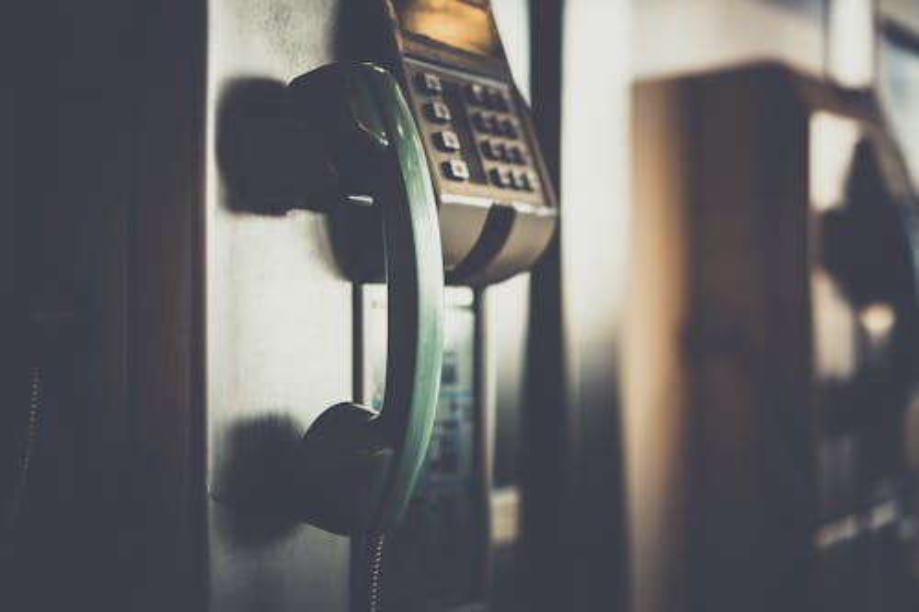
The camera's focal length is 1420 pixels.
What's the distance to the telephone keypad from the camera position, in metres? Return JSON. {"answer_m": 0.704}
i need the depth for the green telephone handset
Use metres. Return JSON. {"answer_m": 0.635}
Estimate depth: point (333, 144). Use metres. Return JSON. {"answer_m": 0.640}
